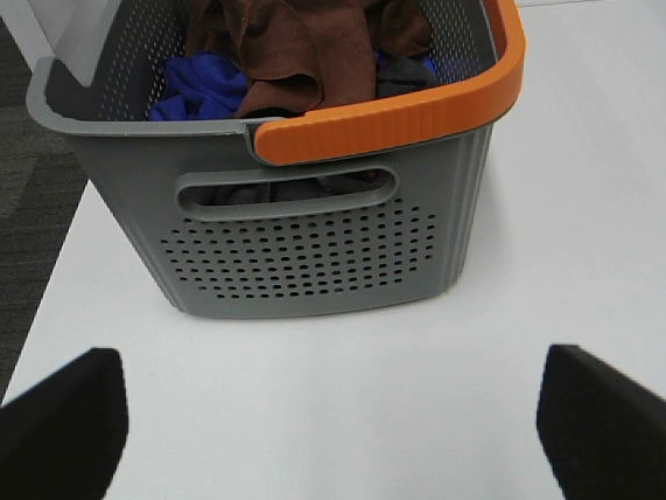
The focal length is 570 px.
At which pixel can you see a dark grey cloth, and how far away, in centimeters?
(399, 76), 49.1 centimeters

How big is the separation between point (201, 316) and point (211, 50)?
0.818ft

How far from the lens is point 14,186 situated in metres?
1.648

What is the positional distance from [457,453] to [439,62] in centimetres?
32.3

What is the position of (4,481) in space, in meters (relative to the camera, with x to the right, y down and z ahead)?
(-0.044, 0.031, 0.079)

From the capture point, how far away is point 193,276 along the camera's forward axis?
38.2cm

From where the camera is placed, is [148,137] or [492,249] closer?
[148,137]

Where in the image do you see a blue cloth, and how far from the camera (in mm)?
(201,87), 476 mm

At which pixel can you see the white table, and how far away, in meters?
(568, 215), 0.471 meters

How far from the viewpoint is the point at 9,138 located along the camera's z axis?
179.1 cm

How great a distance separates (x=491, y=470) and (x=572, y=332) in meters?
0.116

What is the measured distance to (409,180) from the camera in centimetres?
31.6

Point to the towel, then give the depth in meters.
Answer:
[301,34], 0.451 meters

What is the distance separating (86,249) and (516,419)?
0.363 metres

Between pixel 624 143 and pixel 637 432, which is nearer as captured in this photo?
pixel 637 432

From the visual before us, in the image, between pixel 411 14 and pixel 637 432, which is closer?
pixel 637 432

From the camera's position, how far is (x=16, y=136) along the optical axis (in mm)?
1796

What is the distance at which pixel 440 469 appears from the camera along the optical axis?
35.2 centimetres

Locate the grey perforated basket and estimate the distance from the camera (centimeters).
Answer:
(313, 256), 36.2 centimeters

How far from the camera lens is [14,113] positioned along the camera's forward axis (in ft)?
6.154

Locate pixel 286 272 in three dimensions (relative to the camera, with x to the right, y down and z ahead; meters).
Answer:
(-0.030, 0.015, 0.375)

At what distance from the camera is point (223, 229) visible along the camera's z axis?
1.112 ft
